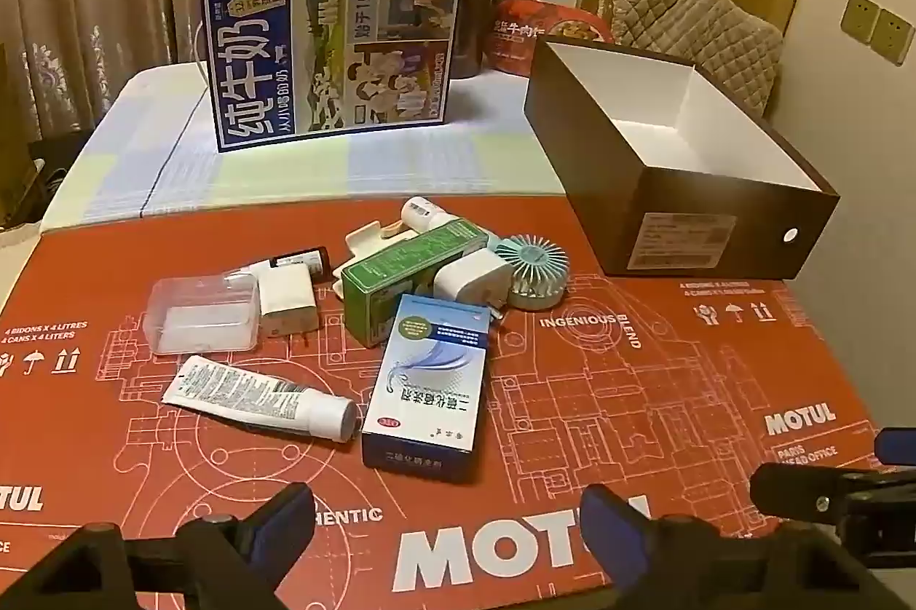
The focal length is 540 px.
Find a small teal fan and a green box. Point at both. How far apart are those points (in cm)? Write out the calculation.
Small teal fan: at (537, 266), depth ≈ 42.1 cm
Green box: at (409, 276), depth ≈ 37.4 cm
Gap across the image ≈ 9.8 cm
Depth gap = 42.1 - 37.4 = 4.7 cm
Straight-line distance = √(gap across the image² + depth gap²) = √(9.8² + 4.7²) = 10.9 cm
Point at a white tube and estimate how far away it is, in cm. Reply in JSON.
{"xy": [260, 397], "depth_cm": 33.9}
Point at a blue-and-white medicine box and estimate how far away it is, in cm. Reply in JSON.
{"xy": [431, 386], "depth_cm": 32.7}
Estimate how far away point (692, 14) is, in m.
0.756
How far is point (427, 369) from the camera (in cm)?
33.4
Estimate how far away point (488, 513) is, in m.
0.319
